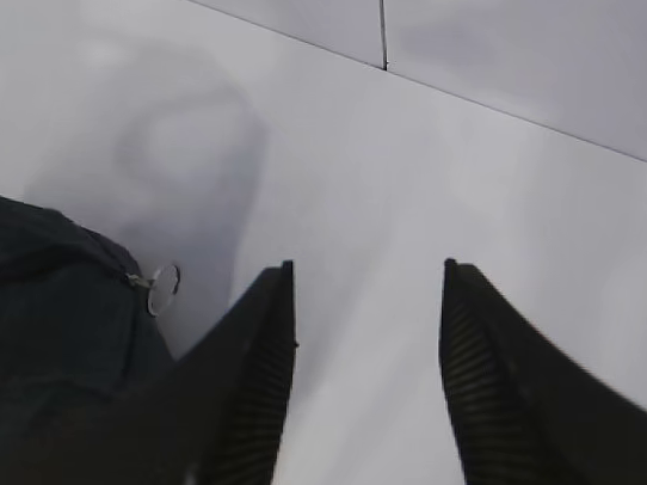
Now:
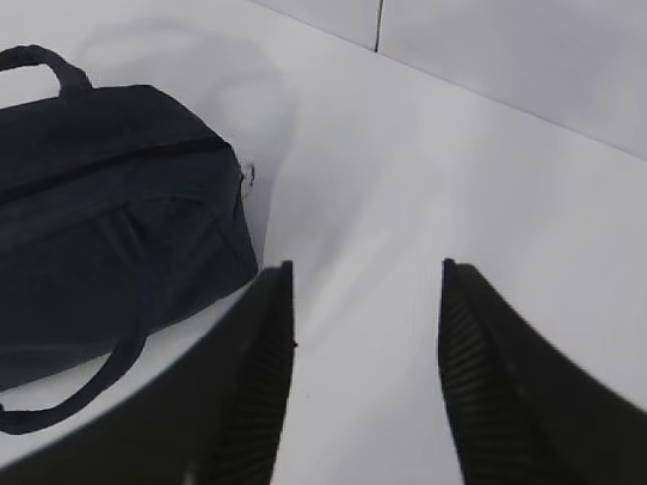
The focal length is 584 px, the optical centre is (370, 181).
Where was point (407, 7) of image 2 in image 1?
[417, 7]
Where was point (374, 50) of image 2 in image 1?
[380, 68]
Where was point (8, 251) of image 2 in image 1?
out of view
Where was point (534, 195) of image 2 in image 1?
[624, 280]
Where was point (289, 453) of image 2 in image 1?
out of view
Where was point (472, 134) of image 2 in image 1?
[524, 185]
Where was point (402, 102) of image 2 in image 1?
[421, 140]
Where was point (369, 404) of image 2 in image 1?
out of view
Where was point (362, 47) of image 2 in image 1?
[362, 62]
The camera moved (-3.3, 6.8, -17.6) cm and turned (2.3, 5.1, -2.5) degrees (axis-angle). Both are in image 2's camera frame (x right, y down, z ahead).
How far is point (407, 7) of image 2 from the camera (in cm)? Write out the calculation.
In image 1: (417, 7)
Lens distortion: small
Without the rotation = (417, 7) rotated by (-2.3, -5.1, 2.5) degrees = (372, 34)
Shift in x = 372 - 407 = -35 px
Pixels from centre = 372 - 370 = 2 px
Depth = (focal length * move right - pixels from centre * move ahead) / shift = (584 * (-3.3) - 2 * (-17.6)) / (-35) = (-1927.2 - (-35.2)) / (-35) = -1892 / (-35) = 54.1 cm
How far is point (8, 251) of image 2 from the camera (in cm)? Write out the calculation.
In image 1: out of view, so can't triangulate
Depth by eye: about 31.0 cm
